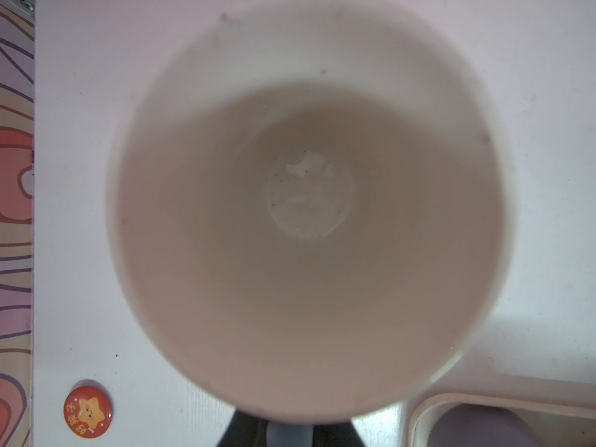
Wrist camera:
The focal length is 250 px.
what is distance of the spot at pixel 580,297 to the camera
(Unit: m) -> 0.20 meters
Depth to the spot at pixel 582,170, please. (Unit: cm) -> 20 centimeters
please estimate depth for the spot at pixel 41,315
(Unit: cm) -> 24 centimeters
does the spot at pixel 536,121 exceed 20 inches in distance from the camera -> no
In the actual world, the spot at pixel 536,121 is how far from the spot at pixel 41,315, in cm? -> 48 centimeters
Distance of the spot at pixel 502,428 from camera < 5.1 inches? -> no
